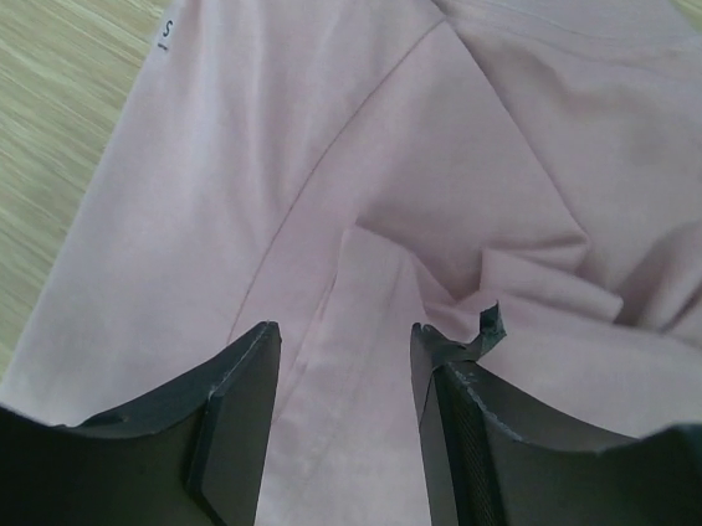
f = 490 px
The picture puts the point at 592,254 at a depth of 18 cm.
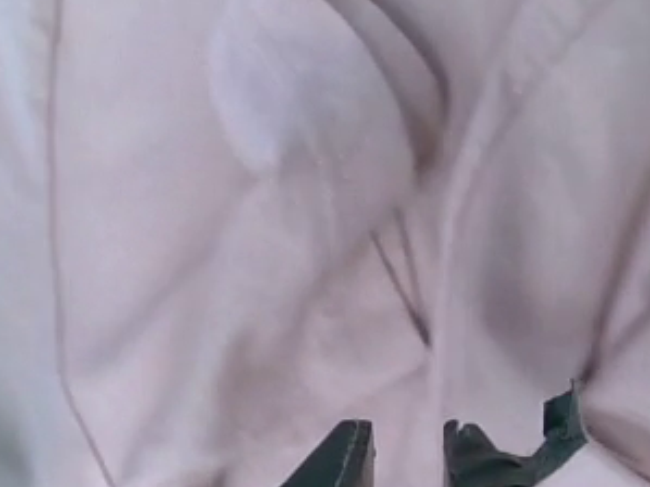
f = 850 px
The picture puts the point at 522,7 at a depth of 23 cm.
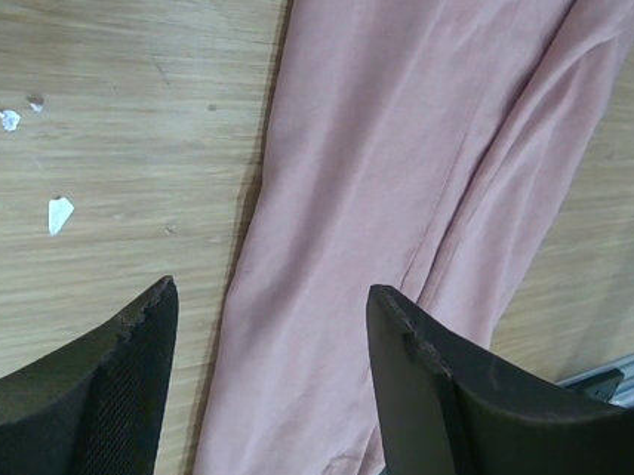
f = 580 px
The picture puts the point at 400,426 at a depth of 11 cm.
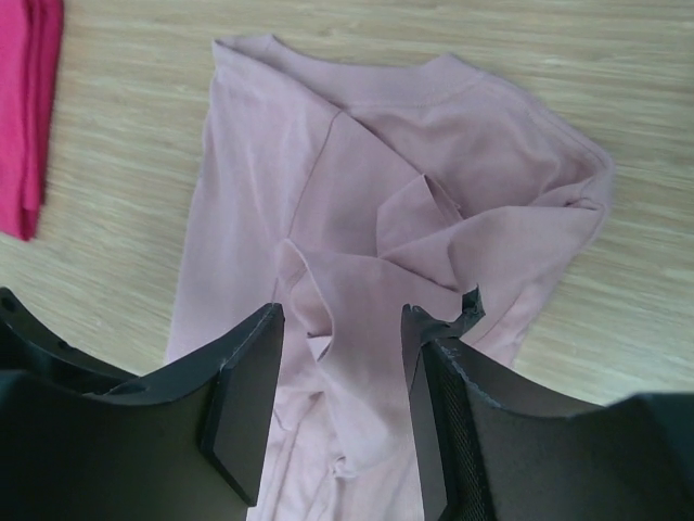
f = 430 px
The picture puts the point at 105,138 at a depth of 37 cm.
